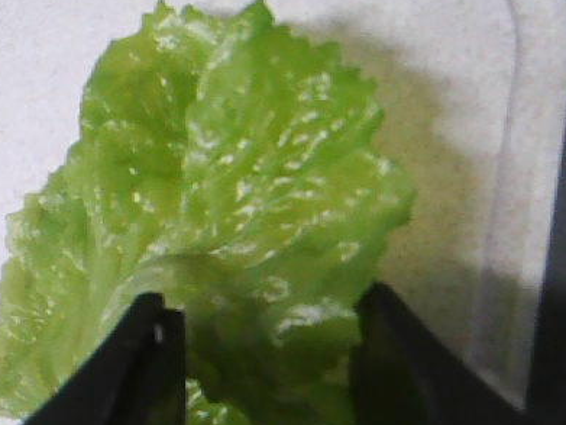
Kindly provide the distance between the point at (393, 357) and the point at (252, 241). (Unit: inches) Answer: ~1.4 in
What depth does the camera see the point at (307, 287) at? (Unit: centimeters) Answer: ~11.1 cm
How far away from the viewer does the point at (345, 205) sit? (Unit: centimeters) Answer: ~11.4 cm
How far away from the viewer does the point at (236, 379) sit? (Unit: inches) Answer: ~4.4 in
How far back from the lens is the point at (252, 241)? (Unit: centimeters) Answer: ~12.1 cm
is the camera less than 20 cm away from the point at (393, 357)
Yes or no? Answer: yes
